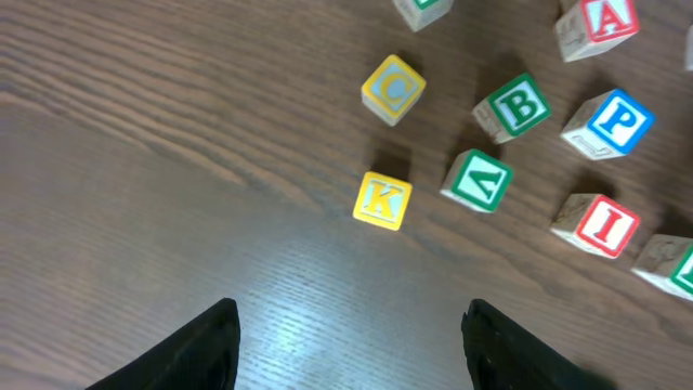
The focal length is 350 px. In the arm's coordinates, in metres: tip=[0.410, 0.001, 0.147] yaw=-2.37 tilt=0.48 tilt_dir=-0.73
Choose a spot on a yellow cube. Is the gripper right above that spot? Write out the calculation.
Yellow cube: pixel (386, 191)
Going straight down, the gripper lands at: (355, 248)
Error right in the picture ≈ 0.019 m
Error up in the picture ≈ 0.040 m
Picture right, in the arm's axes = (cos(yaw), sin(yaw)) = (cos(-2.37), sin(-2.37)) = (-0.717, -0.697)
Picture up, in the arm's axes = (-sin(yaw), cos(yaw)) = (0.697, -0.717)
Move = error right × picture right + error up × picture up = 0.019 × (-0.717, -0.697) + 0.040 × (0.697, -0.717) = (0.014, -0.042) m
Target = tip + move = (0.410, 0.001) + (0.014, -0.042) = (0.424, -0.041) m
Distance to move = √(0.014² + (-0.042)²) = 0.044 m
Lined up (within 0.02 m)? 0.044 ≥ 0.02, so no
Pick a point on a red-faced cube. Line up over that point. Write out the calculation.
Red-faced cube: pixel (596, 223)
Going straight down, the gripper lands at: (355, 248)
Error right in the picture ≈ 0.146 m
Error up in the picture ≈ 0.021 m
Picture right, in the arm's axes = (cos(yaw), sin(yaw)) = (cos(-2.37), sin(-2.37)) = (-0.717, -0.697)
Picture up, in the arm's axes = (-sin(yaw), cos(yaw)) = (0.697, -0.717)
Move = error right × picture right + error up × picture up = 0.146 × (-0.717, -0.697) + 0.021 × (0.697, -0.717) = (-0.090, -0.117) m
Target = tip + move = (0.410, 0.001) + (-0.090, -0.117) = (0.320, -0.116) m
Distance to move = √((-0.090)² + (-0.117)²) = 0.148 m
Lined up before the move (within 0.02 m)? 0.148 ≥ 0.02, so no
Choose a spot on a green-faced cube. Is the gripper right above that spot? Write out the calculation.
Green-faced cube: pixel (511, 112)
Going straight down, the gripper lands at: (355, 248)
Error right in the picture ≈ 0.095 m
Error up in the picture ≈ 0.089 m
Picture right, in the arm's axes = (cos(yaw), sin(yaw)) = (cos(-2.37), sin(-2.37)) = (-0.717, -0.697)
Picture up, in the arm's axes = (-sin(yaw), cos(yaw)) = (0.697, -0.717)
Move = error right × picture right + error up × picture up = 0.095 × (-0.717, -0.697) + 0.089 × (0.697, -0.717) = (-0.006, -0.130) m
Target = tip + move = (0.410, 0.001) + (-0.006, -0.130) = (0.404, -0.129) m
Distance to move = √((-0.006)² + (-0.130)²) = 0.130 m
Lined up (within 0.02 m)? 0.130 ≥ 0.02, so no
